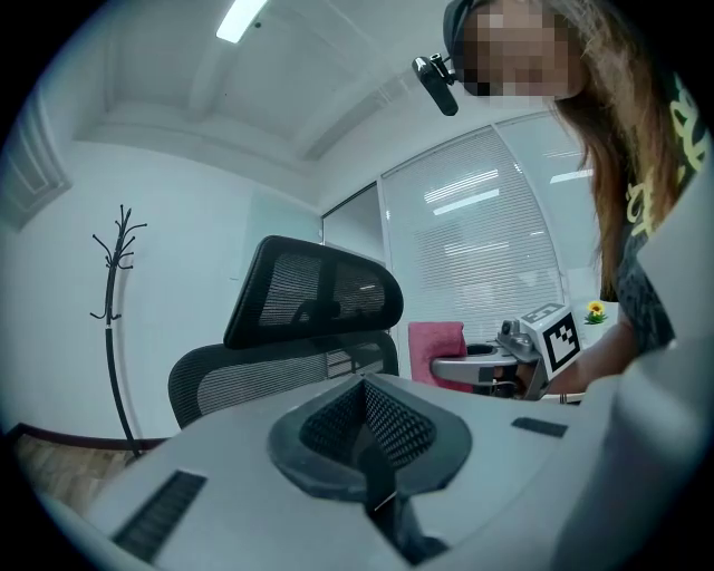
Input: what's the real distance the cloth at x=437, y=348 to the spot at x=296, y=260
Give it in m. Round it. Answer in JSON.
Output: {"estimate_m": 0.24}
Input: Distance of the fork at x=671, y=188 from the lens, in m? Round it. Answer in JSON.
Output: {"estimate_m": null}
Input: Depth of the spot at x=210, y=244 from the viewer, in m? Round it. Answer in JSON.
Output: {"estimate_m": 1.11}
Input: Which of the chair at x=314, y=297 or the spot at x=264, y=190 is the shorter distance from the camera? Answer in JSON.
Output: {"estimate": "chair at x=314, y=297"}
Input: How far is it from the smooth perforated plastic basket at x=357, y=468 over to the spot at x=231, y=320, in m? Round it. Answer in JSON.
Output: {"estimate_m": null}
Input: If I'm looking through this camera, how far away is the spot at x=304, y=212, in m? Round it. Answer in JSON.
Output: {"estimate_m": 1.86}
